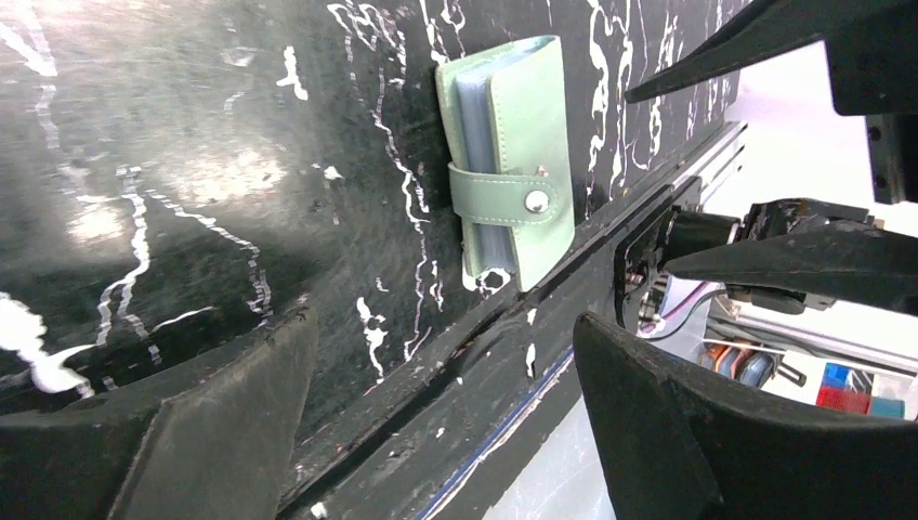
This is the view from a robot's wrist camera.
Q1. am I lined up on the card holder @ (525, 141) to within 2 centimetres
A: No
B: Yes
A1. A

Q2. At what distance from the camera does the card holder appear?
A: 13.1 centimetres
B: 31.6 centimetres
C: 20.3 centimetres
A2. C

